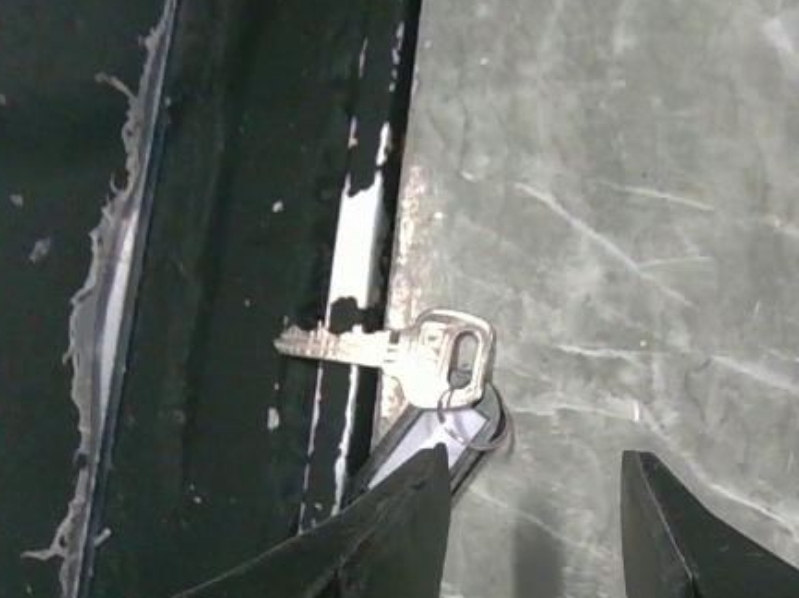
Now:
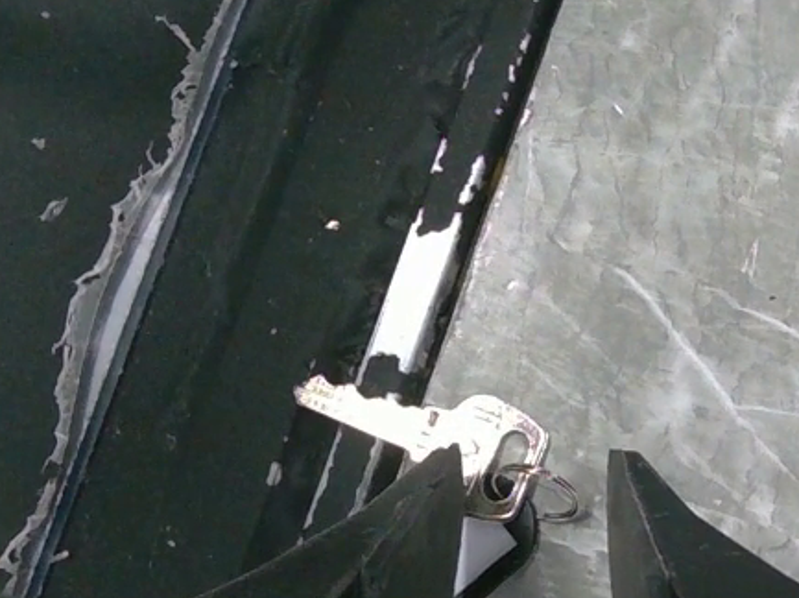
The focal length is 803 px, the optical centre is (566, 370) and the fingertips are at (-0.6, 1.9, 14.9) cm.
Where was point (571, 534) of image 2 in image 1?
[531, 401]
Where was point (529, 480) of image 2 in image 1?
[485, 367]
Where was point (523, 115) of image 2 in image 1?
[412, 86]
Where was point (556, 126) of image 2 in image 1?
[441, 88]
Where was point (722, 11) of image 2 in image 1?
out of view
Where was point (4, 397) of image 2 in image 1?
[28, 411]
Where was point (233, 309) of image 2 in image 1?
[209, 293]
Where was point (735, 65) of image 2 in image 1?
[570, 8]
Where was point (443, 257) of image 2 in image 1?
[374, 210]
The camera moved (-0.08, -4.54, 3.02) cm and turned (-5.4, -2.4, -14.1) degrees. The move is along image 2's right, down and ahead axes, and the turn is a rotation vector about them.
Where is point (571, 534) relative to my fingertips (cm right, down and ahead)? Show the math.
In image 1: (531, 401)
Lens distortion: small
With the camera's turn undone = (531, 401) rotated by (5.4, 2.4, 14.1) degrees = (567, 321)
Disparity in y = 321 - 534 = -213 px
Pixels from centre = 321 - 370 = -49 px
Depth = (focal length * move down - pixels from centre * move ahead) / disparity = (803 * (-4.54) - (-49) * 3.02) / (-213) = (-3645.62 - (-147.98)) / (-213) = -3497.64 / (-213) = 16.4 cm
Right of the camera = (x - centre x) * depth / focal length = (571 - 566) * 16.4 / 803 = 0.1 cm
Down from the camera = (y - centre y) * depth / focal length = (534 - 370) * 16.4 / 803 = 3.3 cm
From the fingertips = (right, down, depth) - fingertips = (0.1, 3.3, 16.4) - (-0.6, 1.9, 14.9) = (0.7, 1.4, 1.5) cm
Would the fingertips close on that exact spot? no
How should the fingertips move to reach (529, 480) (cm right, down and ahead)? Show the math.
In image 1: (485, 367)
Lens distortion: small
With the camera's turn undone = (485, 367) rotated by (5.4, 2.4, 14.1) degrees = (531, 276)
Disparity in y = 276 - 480 = -204 px
Pixels from centre = 276 - 370 = -94 px
Depth = (focal length * move down - pixels from centre * move ahead) / disparity = (803 * (-4.54) - (-94) * 3.02) / (-204) = (-3645.62 - (-283.88)) / (-204) = -3361.74 / (-204) = 16.5 cm
Right of the camera = (x - centre x) * depth / focal length = (529 - 566) * 16.5 / 803 = -0.8 cm
Down from the camera = (y - centre y) * depth / focal length = (480 - 370) * 16.5 / 803 = 2.3 cm
From the fingertips = (right, down, depth) - fingertips = (-0.8, 2.3, 16.5) - (-0.6, 1.9, 14.9) = (-0.2, 0.4, 1.6) cm
Would the fingertips close on that exact spot? maybe
